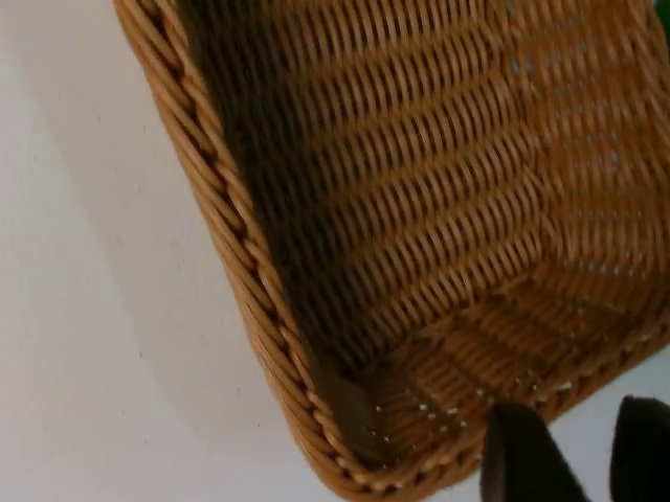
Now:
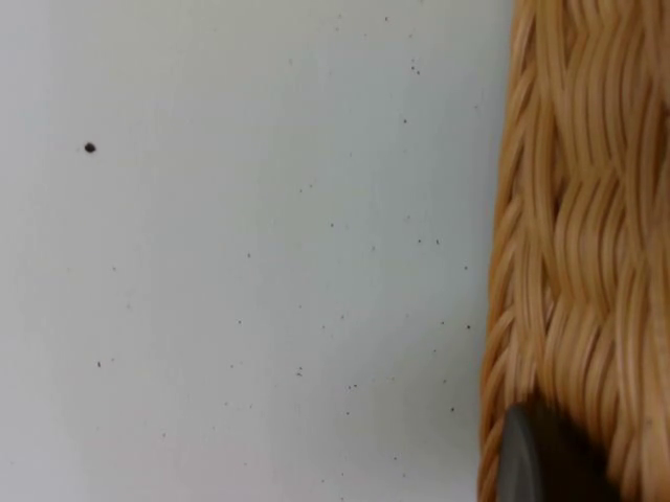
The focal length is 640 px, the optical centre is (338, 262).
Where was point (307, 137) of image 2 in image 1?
[50, 64]
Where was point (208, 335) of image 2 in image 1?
[25, 230]
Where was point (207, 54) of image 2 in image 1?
out of view
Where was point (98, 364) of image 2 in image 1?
out of view
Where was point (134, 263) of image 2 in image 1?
out of view
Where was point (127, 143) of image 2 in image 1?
out of view
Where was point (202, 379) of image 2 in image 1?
[33, 263]
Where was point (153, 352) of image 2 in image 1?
out of view
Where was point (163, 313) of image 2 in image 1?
out of view
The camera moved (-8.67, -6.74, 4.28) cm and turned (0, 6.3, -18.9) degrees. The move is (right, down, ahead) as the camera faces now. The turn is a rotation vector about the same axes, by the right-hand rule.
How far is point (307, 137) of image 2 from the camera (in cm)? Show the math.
Same point in image 1: (50, 64)
Lens distortion: small
Without the rotation = (50, 64) rotated by (0, -6.3, 18.9) degrees = (48, -45)
Shift in x = 48 - 307 = -259 px
Pixels from centre = 48 - 338 = -290 px
Depth = (focal length · move right - pixels from centre · move ahead) / shift = (640 · (-8.67) - (-290) · 4.28) / (-259) = (-5548.8 - (-1241.2)) / (-259) = -4307.6 / (-259) = 16.6 cm
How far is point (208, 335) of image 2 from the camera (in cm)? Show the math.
Same point in image 1: (25, 230)
Lens distortion: small
Without the rotation = (25, 230) rotated by (0, -6.3, 18.9) degrees = (-37, 110)
Shift in x = -37 - 208 = -245 px
Pixels from centre = -37 - 338 = -375 px
Depth = (focal length · move right - pixels from centre · move ahead) / shift = (640 · (-8.67) - (-375) · 4.28) / (-245) = (-5548.8 - (-1605)) / (-245) = -3943.8 / (-245) = 16.1 cm
